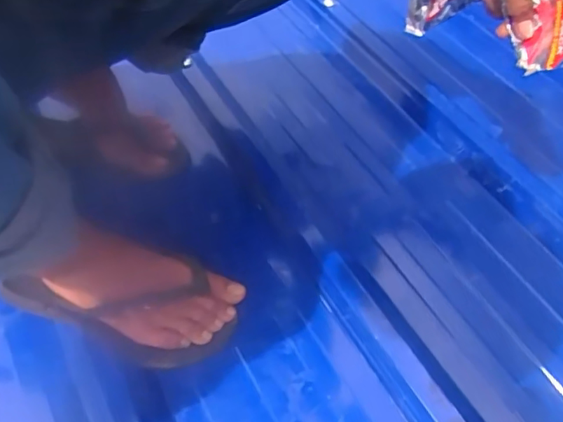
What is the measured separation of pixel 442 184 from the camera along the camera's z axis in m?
0.62

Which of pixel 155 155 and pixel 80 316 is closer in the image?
pixel 80 316

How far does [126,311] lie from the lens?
53.2 centimetres

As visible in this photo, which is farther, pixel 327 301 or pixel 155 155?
pixel 155 155

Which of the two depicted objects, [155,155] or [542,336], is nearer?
[542,336]

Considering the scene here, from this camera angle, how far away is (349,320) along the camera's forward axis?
1.723ft

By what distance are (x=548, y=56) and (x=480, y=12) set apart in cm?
37.6

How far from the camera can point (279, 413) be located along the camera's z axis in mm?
504

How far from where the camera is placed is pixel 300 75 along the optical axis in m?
0.76

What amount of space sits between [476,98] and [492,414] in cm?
42.4

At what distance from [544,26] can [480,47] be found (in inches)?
12.80

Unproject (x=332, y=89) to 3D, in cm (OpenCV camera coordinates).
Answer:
(7.5, -17.5, 73.5)

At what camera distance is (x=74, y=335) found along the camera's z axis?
0.56 meters

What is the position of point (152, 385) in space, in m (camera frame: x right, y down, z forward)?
(-0.126, 0.172, 0.528)

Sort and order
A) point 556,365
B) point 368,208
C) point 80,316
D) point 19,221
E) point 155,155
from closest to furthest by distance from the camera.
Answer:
point 19,221 → point 556,365 → point 80,316 → point 368,208 → point 155,155

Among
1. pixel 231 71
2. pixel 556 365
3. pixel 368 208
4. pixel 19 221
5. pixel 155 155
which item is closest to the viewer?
pixel 19 221

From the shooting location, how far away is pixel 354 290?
1.745ft

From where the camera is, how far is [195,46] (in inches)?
24.52

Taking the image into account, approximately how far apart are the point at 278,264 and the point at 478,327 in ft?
0.74

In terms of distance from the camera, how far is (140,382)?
1.723 ft

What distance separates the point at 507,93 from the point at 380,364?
427mm

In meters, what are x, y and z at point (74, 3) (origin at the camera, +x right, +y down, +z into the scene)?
(-0.175, -0.177, 0.455)

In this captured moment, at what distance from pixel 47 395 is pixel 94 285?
0.12m
